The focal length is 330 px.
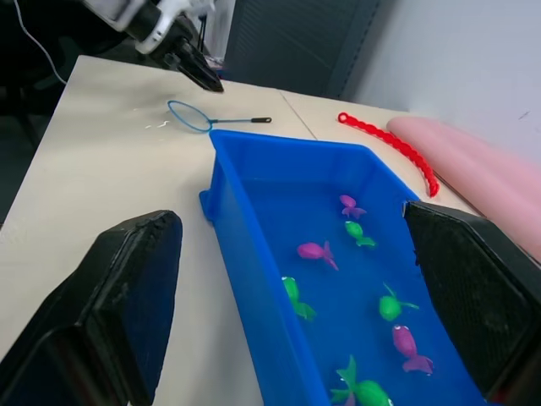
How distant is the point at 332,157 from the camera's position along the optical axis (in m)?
0.360

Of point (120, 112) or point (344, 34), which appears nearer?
point (120, 112)

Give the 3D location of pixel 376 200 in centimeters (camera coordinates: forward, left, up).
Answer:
(35.6, -11.4, 0.0)

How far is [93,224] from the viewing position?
0.279 metres

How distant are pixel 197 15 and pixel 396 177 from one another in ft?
0.970

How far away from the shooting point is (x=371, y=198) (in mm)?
364

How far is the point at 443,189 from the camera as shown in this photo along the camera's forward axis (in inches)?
22.43

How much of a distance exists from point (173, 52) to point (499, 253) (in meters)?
0.406

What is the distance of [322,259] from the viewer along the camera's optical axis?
0.304 m

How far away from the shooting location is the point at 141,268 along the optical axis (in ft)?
0.220

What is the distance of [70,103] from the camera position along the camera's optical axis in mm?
417

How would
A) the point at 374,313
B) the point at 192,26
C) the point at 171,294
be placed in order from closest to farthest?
the point at 171,294 < the point at 374,313 < the point at 192,26

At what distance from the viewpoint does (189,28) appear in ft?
1.280

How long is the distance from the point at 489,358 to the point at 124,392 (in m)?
0.070

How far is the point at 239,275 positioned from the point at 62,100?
35.0cm

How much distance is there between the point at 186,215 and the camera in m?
0.315

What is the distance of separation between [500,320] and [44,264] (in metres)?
0.273

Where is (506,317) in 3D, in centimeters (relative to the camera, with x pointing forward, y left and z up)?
(5.9, -4.3, -2.1)

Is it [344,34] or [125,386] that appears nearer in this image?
[125,386]

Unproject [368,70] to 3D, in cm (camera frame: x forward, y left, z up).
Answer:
(100.2, -29.6, 39.5)

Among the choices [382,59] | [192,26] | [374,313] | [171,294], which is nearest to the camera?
[171,294]

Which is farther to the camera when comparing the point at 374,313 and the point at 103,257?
the point at 374,313

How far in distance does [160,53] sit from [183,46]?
2.8cm
